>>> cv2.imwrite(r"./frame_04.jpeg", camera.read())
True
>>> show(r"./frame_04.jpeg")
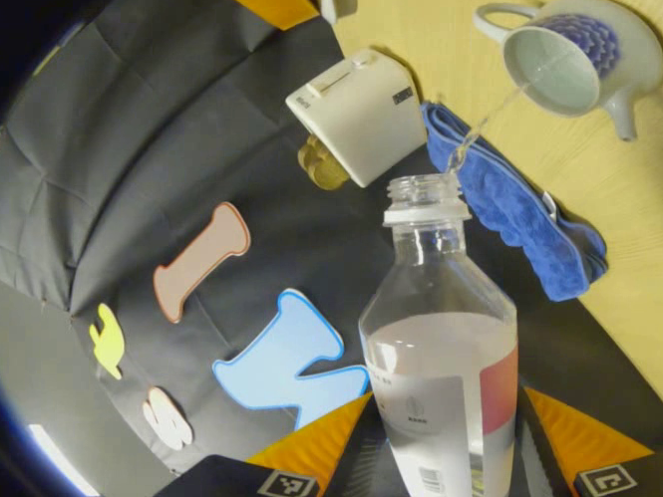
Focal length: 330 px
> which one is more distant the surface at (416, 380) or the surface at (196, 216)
The surface at (196, 216).
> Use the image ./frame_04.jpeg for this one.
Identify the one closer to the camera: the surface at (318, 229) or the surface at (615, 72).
The surface at (615, 72).
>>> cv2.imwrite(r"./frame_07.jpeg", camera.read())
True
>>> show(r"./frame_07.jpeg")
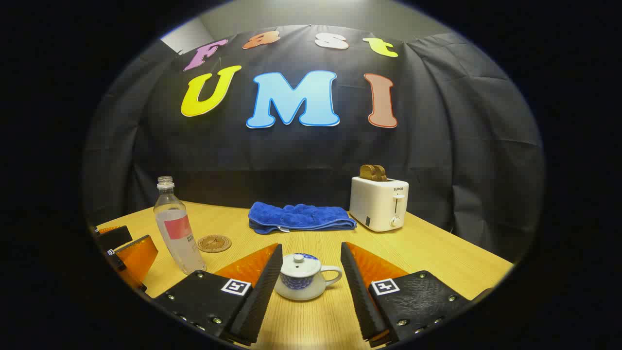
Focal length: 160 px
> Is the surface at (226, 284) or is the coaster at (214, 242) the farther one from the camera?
The coaster at (214, 242).
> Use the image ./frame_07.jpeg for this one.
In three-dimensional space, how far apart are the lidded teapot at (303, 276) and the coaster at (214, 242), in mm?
269 millimeters.
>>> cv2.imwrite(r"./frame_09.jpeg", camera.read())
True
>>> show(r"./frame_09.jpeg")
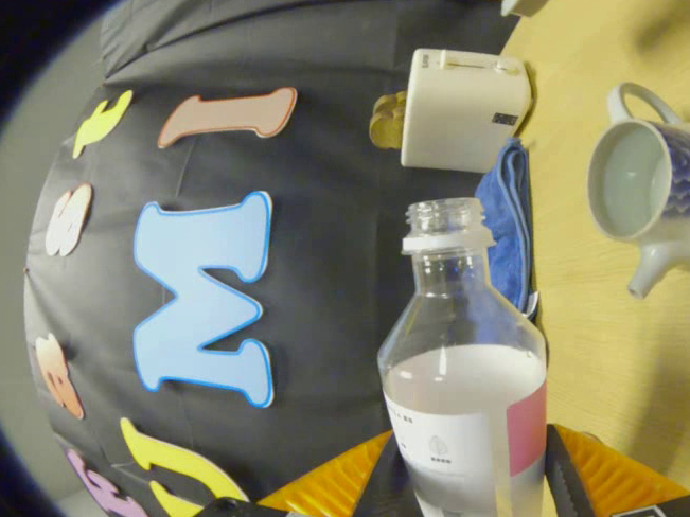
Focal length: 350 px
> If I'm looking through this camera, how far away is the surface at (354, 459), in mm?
102 millimeters.
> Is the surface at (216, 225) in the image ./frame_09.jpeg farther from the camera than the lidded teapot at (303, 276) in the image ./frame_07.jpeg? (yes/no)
Yes.
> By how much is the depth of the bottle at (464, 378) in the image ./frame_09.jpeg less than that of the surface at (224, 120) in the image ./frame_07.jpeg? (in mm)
479 millimeters.
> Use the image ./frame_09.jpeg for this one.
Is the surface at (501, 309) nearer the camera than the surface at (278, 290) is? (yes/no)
Yes.
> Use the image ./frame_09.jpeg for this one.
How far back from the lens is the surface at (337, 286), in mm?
516 millimeters.
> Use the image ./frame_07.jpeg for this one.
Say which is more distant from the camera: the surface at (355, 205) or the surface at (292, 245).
The surface at (355, 205).
